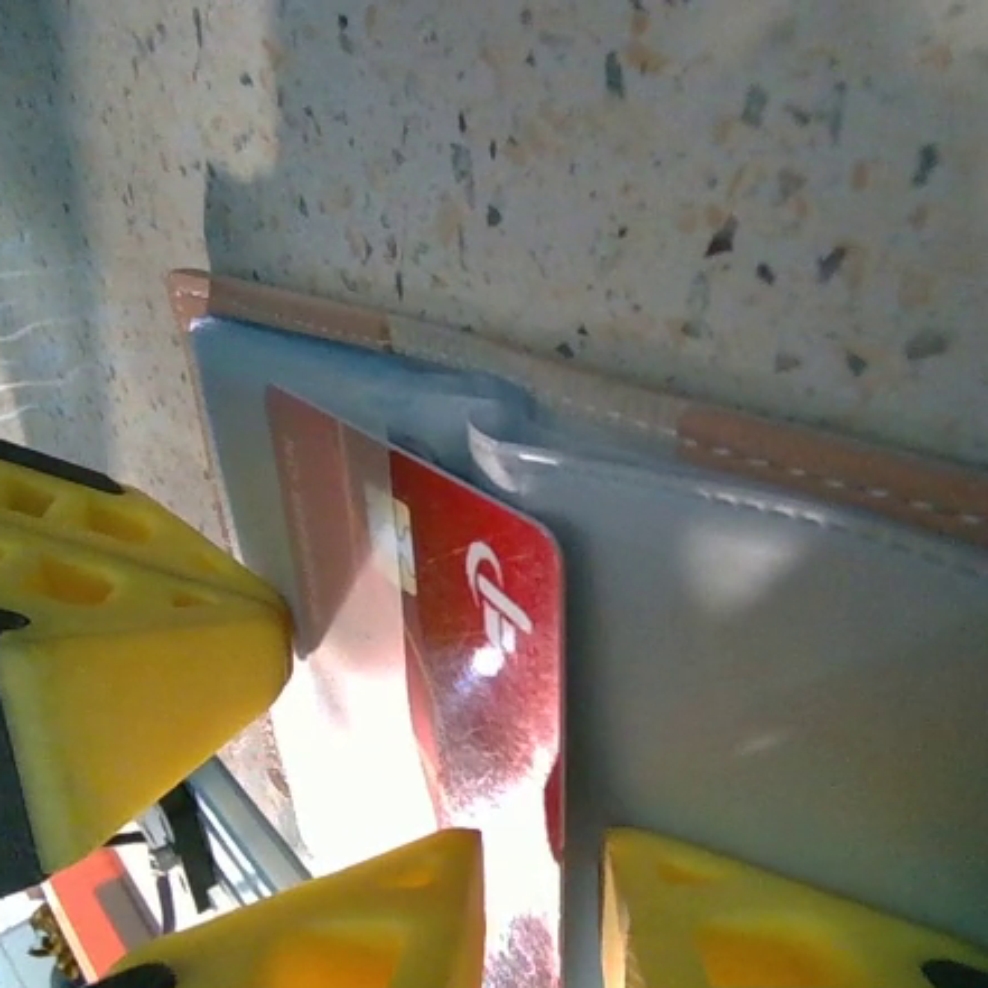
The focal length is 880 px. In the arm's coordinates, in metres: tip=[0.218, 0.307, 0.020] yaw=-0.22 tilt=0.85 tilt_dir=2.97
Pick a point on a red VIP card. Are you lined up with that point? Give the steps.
Red VIP card: at (420, 718)
Where the gripper would land if it went straight down: (553, 864)
Error right in the image ≈ -0.025 m
Error up in the image ≈ 0.005 m
Image right, in the arm's axes = (cos(yaw), sin(yaw)) = (cos(-0.22), sin(-0.22)) = (0.976, -0.218)
Image up, in the arm's axes = (-sin(yaw), cos(yaw)) = (0.218, 0.976)
Move = error right * image right + error up * image up = -0.025 * (0.976, -0.218) + 0.005 * (0.218, 0.976) = (-0.023, 0.010) m
New position = tip + move = (0.218, 0.307) + (-0.023, 0.010) = (0.195, 0.317) m
Distance to move = sqrt((-0.023)^2 + 0.010^2) = 0.025 m
Lined up (within 0.02 m)? 0.025 >= 0.02, so no
